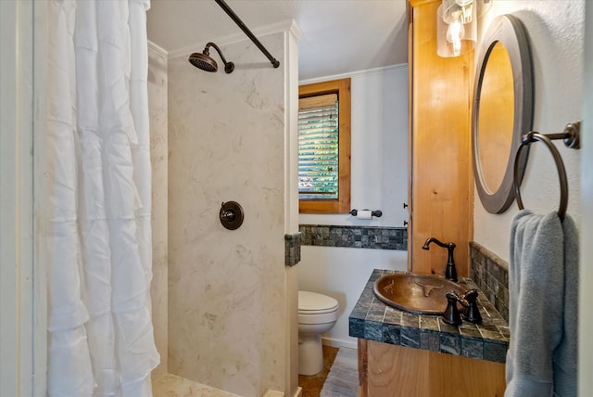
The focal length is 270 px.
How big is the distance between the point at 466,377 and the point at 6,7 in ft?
4.46

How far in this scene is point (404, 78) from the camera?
203 cm

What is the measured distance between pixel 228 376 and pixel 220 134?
4.80ft

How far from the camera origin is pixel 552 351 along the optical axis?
0.49 m

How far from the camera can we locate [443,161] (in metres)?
1.39

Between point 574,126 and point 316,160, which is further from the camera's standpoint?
point 316,160

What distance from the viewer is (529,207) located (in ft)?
2.52

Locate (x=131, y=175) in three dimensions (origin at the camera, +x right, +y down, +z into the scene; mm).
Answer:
(-390, -53, 627)

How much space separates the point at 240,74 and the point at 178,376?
1942mm

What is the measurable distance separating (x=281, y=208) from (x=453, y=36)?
1.14 meters

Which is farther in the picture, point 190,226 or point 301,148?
point 301,148

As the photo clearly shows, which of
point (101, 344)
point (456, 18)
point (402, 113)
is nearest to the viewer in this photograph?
point (101, 344)

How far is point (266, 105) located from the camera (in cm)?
152

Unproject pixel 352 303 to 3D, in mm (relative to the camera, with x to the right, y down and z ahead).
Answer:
(451, 847, 2143)

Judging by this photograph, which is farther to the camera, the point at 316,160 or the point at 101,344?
the point at 316,160

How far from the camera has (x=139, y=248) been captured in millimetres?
662

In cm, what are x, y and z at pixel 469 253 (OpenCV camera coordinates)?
(86, 28, 133)

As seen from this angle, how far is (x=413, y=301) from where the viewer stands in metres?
1.20

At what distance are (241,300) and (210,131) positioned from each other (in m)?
1.05

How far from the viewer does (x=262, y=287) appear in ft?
5.04

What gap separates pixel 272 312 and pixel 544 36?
61.2 inches

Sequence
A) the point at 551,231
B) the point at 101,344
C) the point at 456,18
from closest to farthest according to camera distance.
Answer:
the point at 551,231 < the point at 101,344 < the point at 456,18

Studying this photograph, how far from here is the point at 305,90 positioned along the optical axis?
7.60ft
